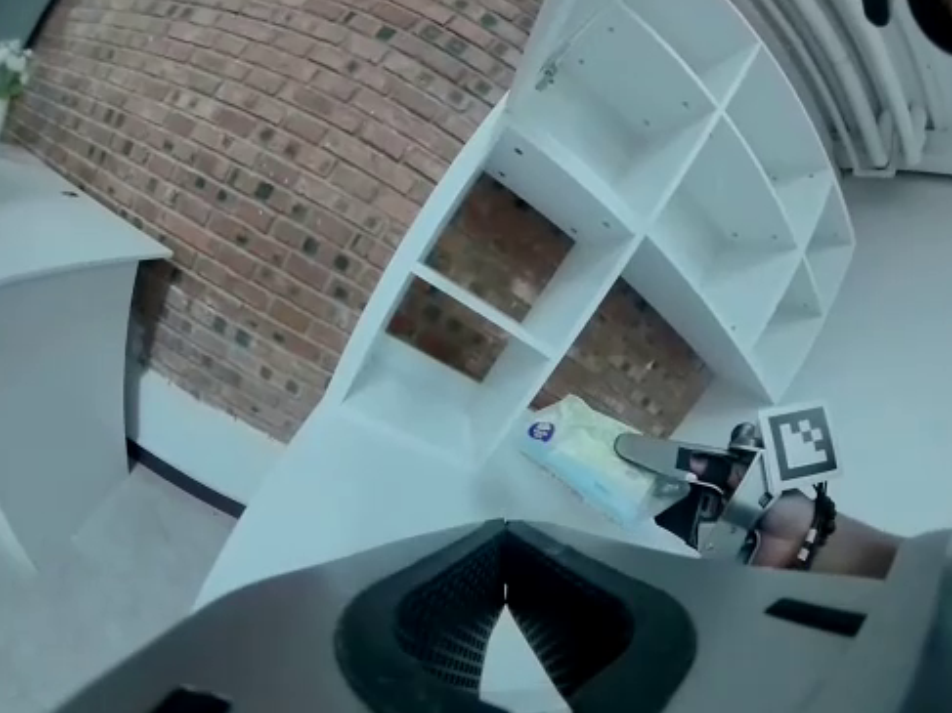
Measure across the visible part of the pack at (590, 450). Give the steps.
Actual size ≈ 15.3 cm
Edge pixels: (537, 410), (663, 506)
Size in the image = √((663 - 537)² + (506 - 410)²) = 158 px
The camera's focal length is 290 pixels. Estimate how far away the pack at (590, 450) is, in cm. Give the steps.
Depth = focal length · actual size / size in the image = 290 · 15.3 / 158 = 28.1 cm
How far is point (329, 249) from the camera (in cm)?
59.8
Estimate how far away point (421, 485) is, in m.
0.41
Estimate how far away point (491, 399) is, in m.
0.62
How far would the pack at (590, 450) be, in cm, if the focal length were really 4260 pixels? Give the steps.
Depth = focal length · actual size / size in the image = 4260 · 15.3 / 158 = 412.5 cm
